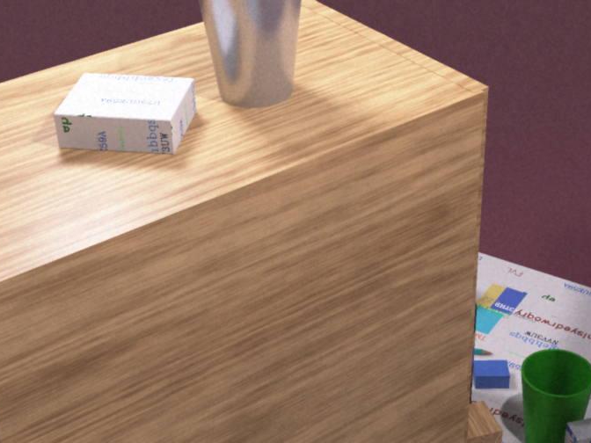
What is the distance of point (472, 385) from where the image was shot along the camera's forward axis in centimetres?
133.9

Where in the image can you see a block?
(491,374)

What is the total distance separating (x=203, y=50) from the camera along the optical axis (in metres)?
1.014

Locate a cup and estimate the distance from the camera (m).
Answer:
(554, 380), 1.248 m

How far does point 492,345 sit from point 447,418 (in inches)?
12.23

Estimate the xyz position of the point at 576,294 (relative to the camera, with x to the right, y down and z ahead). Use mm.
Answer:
(363, 94, 1479)

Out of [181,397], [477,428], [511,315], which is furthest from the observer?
[511,315]

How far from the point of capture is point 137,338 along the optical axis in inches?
32.37

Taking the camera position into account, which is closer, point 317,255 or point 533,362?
point 317,255

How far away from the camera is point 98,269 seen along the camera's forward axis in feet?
2.541

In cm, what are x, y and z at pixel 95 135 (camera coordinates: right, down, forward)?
(-14.9, -6.4, 86.3)

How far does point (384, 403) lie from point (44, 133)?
38.4 cm

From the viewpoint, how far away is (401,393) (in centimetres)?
104.1

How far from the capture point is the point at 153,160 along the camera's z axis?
85.4 centimetres

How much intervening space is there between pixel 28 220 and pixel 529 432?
656mm

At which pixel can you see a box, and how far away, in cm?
(126, 113), 85.5 cm

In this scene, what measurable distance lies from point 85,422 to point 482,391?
2.047ft

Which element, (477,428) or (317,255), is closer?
(317,255)

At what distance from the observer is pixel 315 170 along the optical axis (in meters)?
0.855

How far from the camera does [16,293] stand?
2.438 ft
